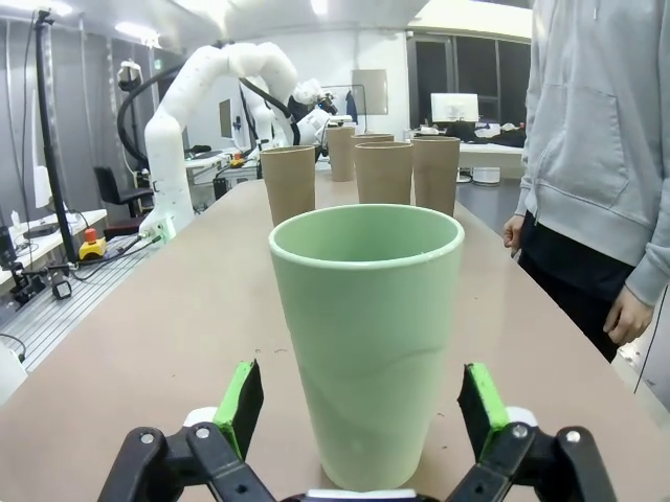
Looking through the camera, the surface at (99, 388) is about 30.5 cm away.
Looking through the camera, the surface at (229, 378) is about 32.4 cm away.
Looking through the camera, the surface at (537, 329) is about 35.3 cm away.
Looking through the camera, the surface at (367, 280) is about 12.7 cm away.
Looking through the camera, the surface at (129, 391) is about 30.3 cm away.
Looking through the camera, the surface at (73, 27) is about 300.3 cm away.
